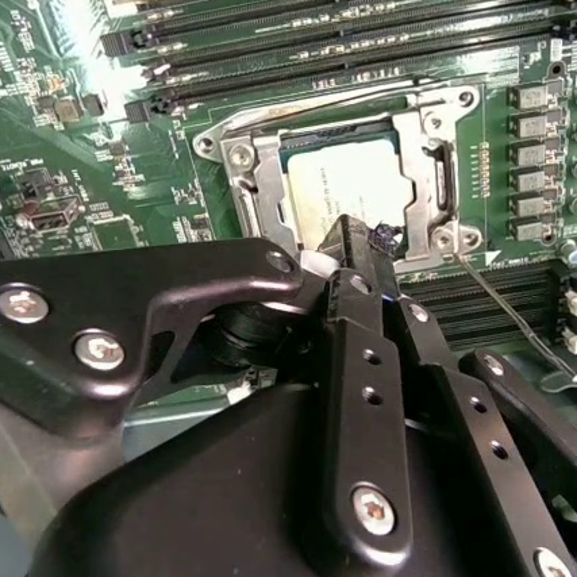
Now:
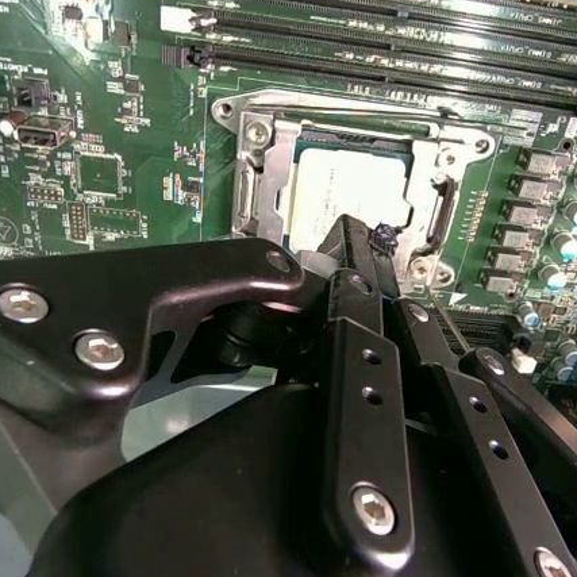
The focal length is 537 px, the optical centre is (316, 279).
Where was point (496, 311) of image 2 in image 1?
[538, 258]
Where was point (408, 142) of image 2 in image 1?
[388, 119]
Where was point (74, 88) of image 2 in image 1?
[70, 167]
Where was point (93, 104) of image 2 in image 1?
[90, 176]
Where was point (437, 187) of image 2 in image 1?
[432, 153]
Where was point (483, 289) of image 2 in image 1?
[515, 241]
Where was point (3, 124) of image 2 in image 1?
[19, 219]
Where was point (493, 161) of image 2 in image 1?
[483, 110]
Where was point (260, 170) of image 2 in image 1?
[255, 190]
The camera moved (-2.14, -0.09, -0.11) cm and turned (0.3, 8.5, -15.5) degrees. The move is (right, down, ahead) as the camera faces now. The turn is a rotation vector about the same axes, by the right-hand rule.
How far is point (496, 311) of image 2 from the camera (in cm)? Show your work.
Match in image 1: (538, 258)
Lens distortion: small
Corrected for the turn = (538, 258) rotated by (-0.3, -8.5, 15.5) degrees = (448, 309)
Parallax in x = 448 - 496 = -48 px
Pixels from centre = 448 - 316 = 132 px
Depth = (focal length * move right - pixels from centre * move ahead) / parallax = (537 * (-2.14) - 132 * (-0.11)) / (-48) = (-1149.18 - (-14.52)) / (-48) = -1134.66 / (-48) = 23.6 cm
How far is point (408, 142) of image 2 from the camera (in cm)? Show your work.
Match in image 1: (388, 119)
Lens distortion: small
Corrected for the turn = (388, 119) rotated by (-0.3, -8.5, 15.5) degrees = (348, 138)
Parallax in x = 348 - 408 = -60 px
Pixels from centre = 348 - 316 = 32 px
Depth = (focal length * move right - pixels from centre * move ahead) / parallax = (537 * (-2.14) - 32 * (-0.11)) / (-60) = (-1149.18 - (-3.52)) / (-60) = -1145.66 / (-60) = 19.1 cm
